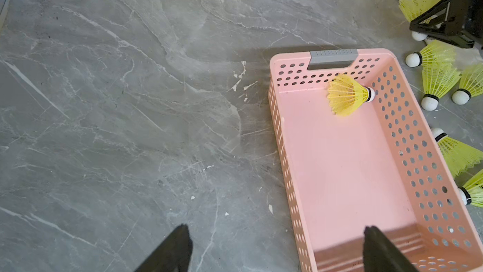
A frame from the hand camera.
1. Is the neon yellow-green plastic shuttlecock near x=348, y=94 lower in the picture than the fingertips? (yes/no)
No.
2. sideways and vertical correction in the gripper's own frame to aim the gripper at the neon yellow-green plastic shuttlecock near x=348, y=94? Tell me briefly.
Shift 12.5 cm to the right and 6.7 cm down.
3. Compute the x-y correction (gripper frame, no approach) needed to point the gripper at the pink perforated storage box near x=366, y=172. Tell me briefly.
It's 15.0 cm to the right and 16.6 cm down.
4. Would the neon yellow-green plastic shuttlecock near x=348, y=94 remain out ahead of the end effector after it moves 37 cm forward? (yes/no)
No
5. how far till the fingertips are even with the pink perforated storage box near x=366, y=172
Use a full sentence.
Along the tool axis, the pink perforated storage box near x=366, y=172 sits beyond the tool tip by 22.5 cm.
